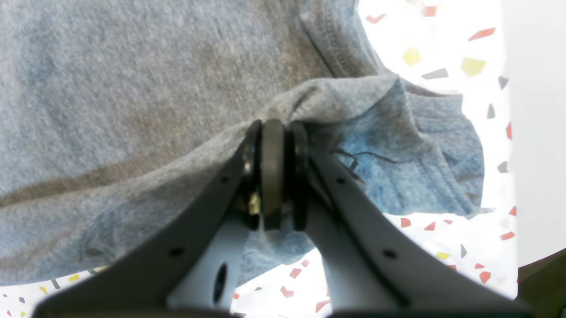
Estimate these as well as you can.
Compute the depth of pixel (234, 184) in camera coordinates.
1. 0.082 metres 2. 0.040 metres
1. 0.082 metres
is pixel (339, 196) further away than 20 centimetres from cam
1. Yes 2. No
2. No
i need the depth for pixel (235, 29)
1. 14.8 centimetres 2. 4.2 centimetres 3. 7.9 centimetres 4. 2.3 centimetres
1. 14.8 centimetres
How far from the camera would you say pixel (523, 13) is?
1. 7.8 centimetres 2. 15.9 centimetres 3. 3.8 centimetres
2. 15.9 centimetres
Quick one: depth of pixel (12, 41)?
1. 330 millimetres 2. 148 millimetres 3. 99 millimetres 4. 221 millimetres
2. 148 millimetres
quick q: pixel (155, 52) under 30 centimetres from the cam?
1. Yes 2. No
1. Yes
